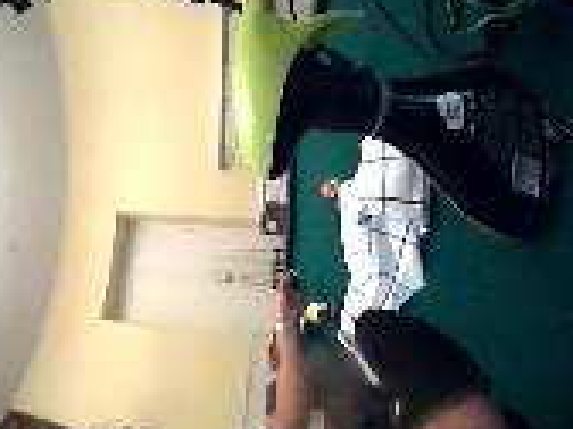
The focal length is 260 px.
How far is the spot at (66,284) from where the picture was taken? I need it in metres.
2.769 m
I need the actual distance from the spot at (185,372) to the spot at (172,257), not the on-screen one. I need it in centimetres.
150.7 cm
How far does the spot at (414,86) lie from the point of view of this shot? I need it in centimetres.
14.3 cm
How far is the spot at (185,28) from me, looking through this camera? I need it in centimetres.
242.4 cm
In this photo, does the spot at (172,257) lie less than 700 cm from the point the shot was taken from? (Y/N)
Y
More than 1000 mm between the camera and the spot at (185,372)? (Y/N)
Y
